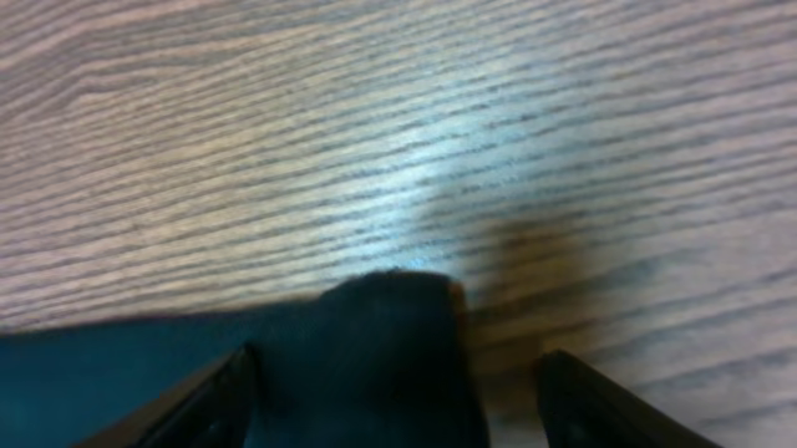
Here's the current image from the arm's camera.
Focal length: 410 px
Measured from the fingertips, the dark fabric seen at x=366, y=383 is 0.016 m away.
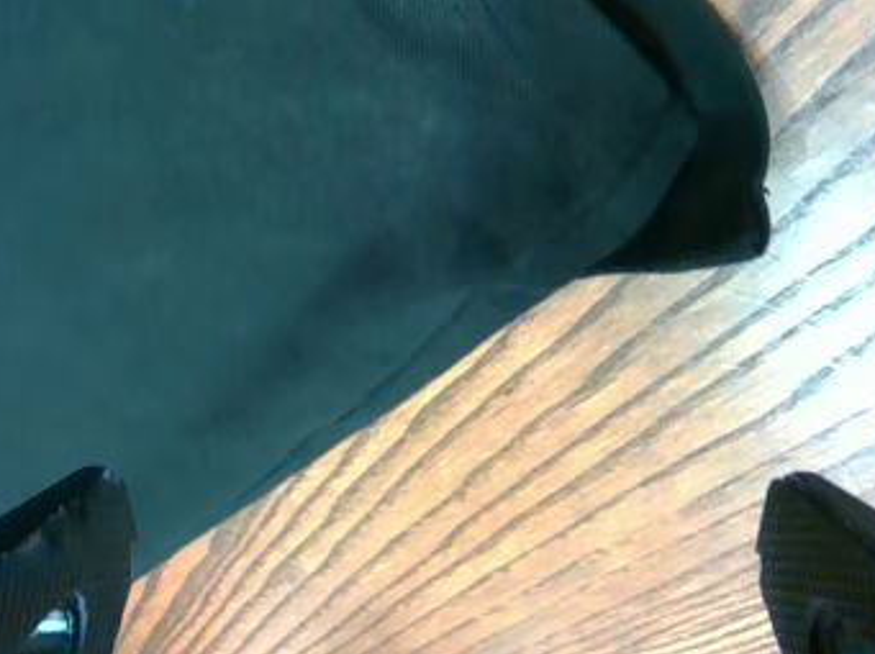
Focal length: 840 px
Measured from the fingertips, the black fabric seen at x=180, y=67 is 0.125 m away.
